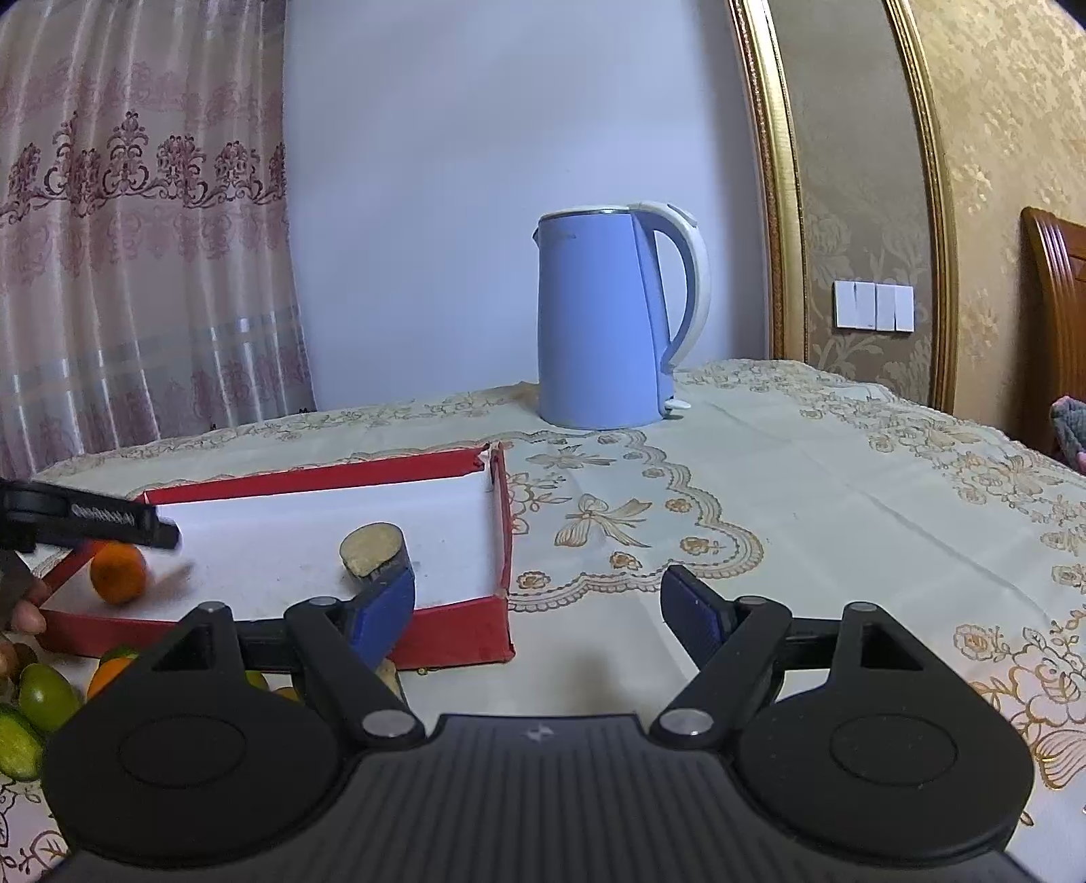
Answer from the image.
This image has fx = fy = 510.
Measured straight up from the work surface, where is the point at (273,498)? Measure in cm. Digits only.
1.7

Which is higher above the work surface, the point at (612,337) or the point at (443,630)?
point at (612,337)

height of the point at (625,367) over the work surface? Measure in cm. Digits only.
5.9

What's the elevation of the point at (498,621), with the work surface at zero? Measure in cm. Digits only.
2.5

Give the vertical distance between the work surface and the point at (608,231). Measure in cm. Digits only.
19.8

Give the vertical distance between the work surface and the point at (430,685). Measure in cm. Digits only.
0.0

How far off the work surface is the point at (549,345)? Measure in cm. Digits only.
8.1

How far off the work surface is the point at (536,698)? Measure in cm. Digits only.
0.0

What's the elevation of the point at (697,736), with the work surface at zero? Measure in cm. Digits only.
10.2

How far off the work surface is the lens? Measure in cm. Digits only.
15.5

